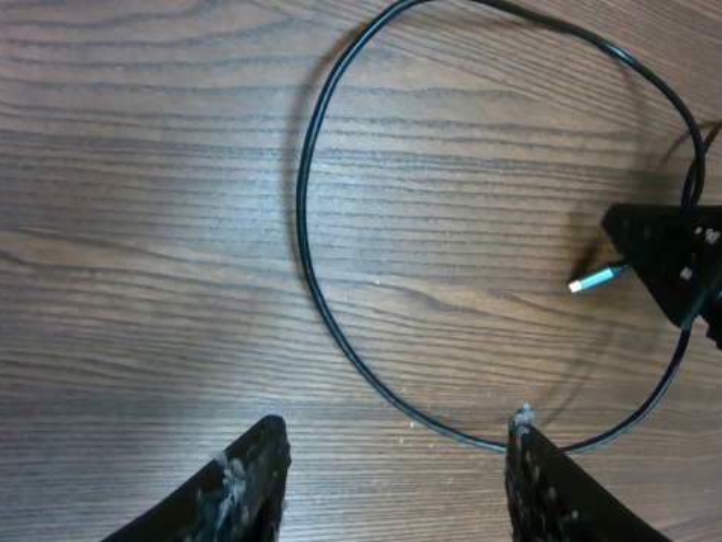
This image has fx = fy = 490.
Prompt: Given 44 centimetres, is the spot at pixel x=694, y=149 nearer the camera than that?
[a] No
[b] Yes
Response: [b] Yes

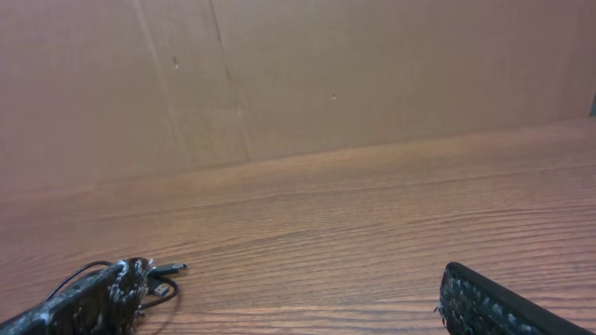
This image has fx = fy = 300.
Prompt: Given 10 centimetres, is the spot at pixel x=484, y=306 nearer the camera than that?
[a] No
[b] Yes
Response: [b] Yes

